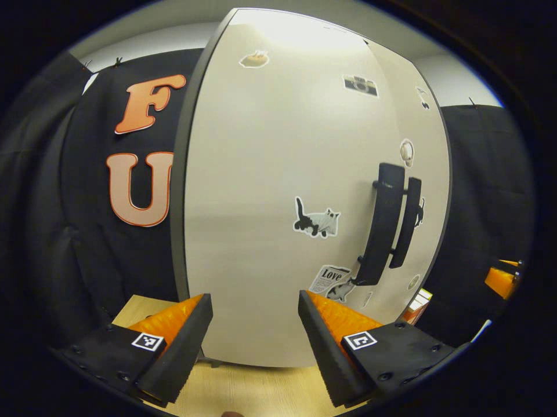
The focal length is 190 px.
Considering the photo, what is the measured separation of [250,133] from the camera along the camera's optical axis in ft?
0.69

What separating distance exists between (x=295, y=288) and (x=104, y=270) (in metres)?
0.85

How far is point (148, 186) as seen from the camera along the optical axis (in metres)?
0.55

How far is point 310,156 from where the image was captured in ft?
0.74

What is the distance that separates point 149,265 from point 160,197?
33.5cm

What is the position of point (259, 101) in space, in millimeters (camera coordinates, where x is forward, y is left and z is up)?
(204, 19, 158)

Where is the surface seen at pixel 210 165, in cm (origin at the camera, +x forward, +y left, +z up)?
(20.8, 8.1, 5.9)

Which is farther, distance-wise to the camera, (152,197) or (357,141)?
(152,197)

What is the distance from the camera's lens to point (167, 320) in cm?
7.8

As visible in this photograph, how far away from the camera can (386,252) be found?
0.22m

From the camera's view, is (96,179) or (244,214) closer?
(244,214)

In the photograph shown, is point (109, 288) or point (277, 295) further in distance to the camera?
point (109, 288)

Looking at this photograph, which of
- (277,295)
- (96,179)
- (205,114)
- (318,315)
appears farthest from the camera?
(96,179)

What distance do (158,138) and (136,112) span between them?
0.20 metres

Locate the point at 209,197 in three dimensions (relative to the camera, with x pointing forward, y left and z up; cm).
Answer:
(21.5, 8.4, 1.6)

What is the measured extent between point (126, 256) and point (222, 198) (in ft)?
2.29

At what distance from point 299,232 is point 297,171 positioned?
0.295 ft

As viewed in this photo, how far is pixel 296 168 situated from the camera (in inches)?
8.93

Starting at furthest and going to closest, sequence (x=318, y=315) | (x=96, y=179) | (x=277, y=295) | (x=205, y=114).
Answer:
1. (x=96, y=179)
2. (x=277, y=295)
3. (x=205, y=114)
4. (x=318, y=315)

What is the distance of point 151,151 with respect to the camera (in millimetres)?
529

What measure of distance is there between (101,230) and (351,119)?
91.9 centimetres

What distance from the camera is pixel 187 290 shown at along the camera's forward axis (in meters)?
0.23

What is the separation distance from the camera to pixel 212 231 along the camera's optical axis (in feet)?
0.73
